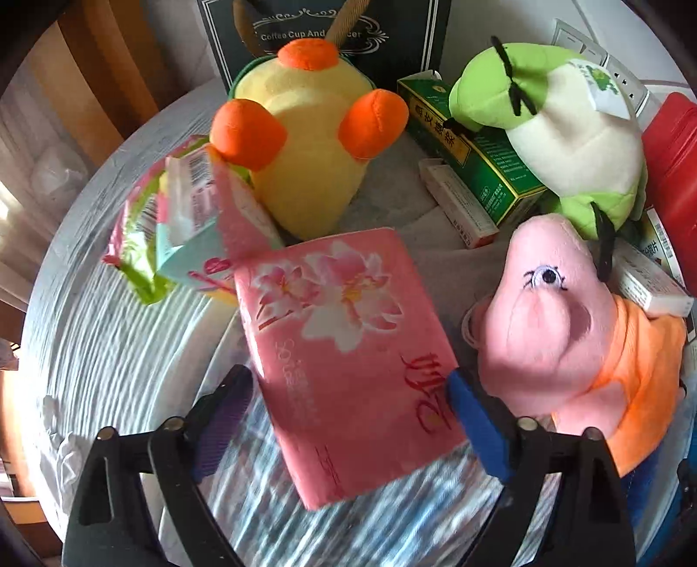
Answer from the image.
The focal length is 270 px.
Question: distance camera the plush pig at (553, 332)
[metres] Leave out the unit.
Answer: 0.092

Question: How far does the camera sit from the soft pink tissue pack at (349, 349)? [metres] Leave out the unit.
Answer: 0.106

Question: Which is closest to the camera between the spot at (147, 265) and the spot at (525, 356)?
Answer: spot at (525, 356)

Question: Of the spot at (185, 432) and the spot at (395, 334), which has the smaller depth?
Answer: spot at (185, 432)

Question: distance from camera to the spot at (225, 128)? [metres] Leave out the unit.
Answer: 0.109

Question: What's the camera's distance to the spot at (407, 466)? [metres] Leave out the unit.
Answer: 0.088

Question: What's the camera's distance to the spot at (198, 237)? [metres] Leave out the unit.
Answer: 0.100

